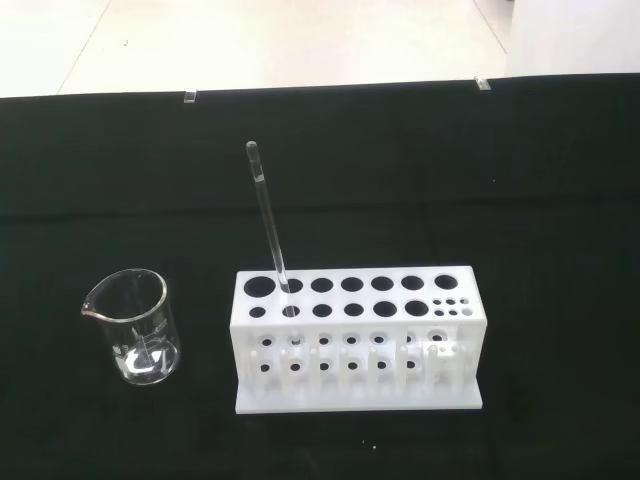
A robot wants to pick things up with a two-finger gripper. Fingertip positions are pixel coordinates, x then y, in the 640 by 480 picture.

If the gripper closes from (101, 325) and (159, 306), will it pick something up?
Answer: No

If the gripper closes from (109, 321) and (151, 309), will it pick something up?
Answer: No

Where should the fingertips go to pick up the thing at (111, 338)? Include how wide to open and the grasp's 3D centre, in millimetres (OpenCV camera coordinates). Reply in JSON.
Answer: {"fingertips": [[81, 331], [178, 300]], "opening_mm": 90, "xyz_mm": [-181, 71, 579]}

